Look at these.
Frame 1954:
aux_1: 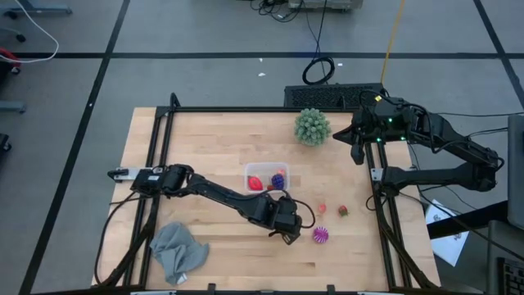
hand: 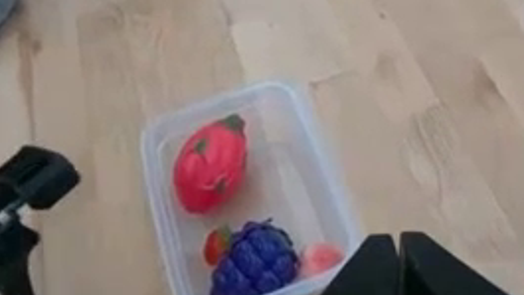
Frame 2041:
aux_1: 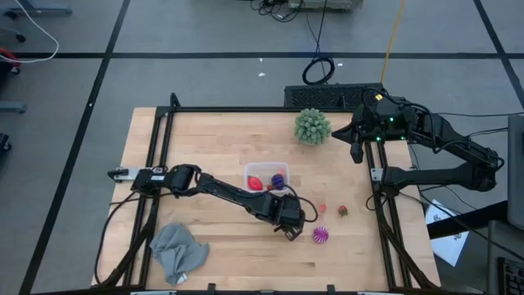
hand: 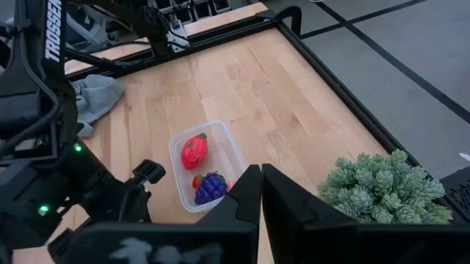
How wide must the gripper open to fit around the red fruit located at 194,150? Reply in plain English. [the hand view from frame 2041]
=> Edge to edge, the red fruit located at 194,150 spans 4.9 centimetres.
